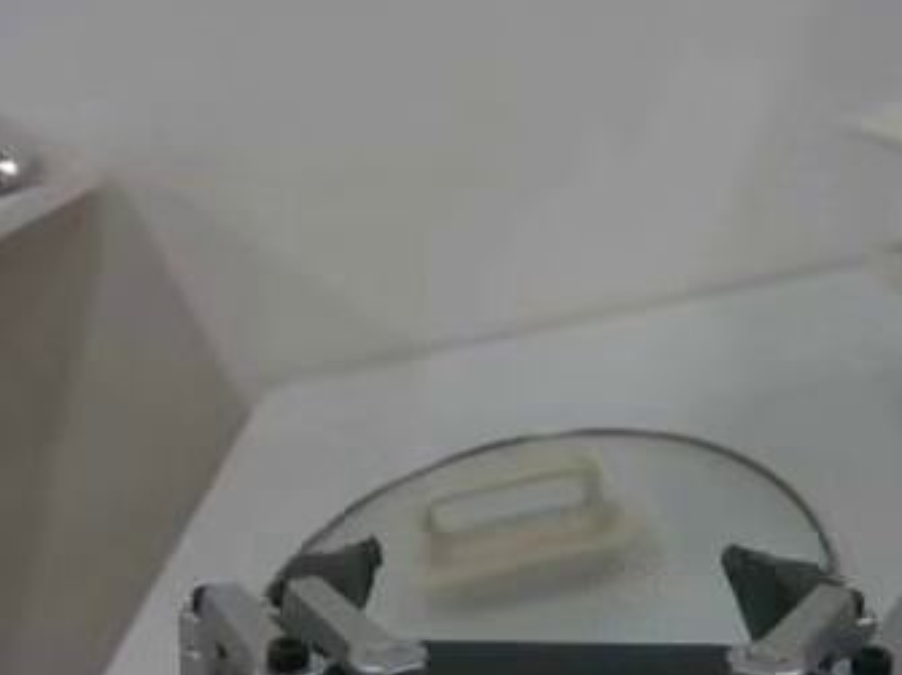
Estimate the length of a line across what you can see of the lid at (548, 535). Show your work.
True span: about 26.7 cm
Opposite edges: (322, 532), (825, 539)
Span in the image = sqrt((825 - 322)^2 + (539 - 532)^2) = 503 px
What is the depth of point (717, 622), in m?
0.377
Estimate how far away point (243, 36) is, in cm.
62.6
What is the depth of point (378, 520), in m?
0.496
